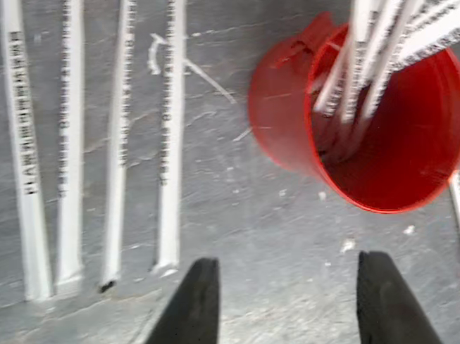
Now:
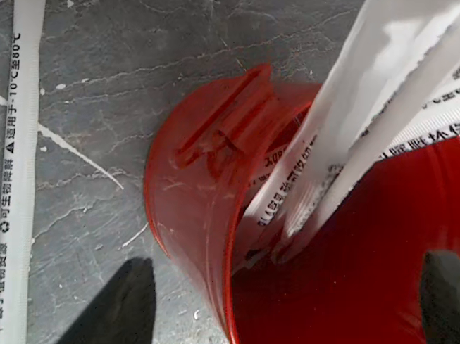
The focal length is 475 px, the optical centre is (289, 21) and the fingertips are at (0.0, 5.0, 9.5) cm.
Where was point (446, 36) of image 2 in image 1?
out of view
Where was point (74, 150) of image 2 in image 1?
[204, 75]
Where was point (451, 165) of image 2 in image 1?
[446, 75]
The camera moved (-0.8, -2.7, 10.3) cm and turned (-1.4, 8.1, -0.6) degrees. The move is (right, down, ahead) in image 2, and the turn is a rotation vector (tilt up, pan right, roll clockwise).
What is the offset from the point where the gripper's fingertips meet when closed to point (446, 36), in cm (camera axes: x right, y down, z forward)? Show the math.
Match in image 1: out of view, so can't triangulate
Depth ≈ 10.0 cm
Right of the camera = (x - centre x) · depth / focal length = (446 - 289) · 10.0 / 475 = 3.3 cm
Down from the camera = (y - centre y) · depth / focal length = (36 - 21) · 10.0 / 475 = 0.3 cm
Offset = (right, down, depth) - fingertips = (3.3, 0.3, 10.0) - (0.0, 5.0, 9.5) = (3.3, -4.7, 0.5) cm
Would the fingertips close on that exact spot? no
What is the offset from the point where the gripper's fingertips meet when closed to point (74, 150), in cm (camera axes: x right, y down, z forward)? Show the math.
Match in image 1: (204, 75)
Lens distortion: small
Corrected for the turn = (204, 75) rotated by (1.4, -8.1, 0.6) degrees = (132, 64)
Shift in y = 64 - 150 = -86 px
Pixels from centre = 64 - 21 = 43 px
Depth = (focal length · move down - pixels from centre · move ahead) / shift = (475 · (-2.7) - 43 · 10.3) / (-86) = (-1282.5 - 442.9) / (-86) = -1725.4 / (-86) = 20.1 cm
Right of the camera ≈ -9.1 cm
Down from the camera ≈ 5.1 cm
Offset = (right, down, depth) - fingertips = (-9.1, 5.1, 20.1) - (0.0, 5.0, 9.5) = (-9.1, 0.1, 10.6) cm
Would the fingertips close on that exact spot? no
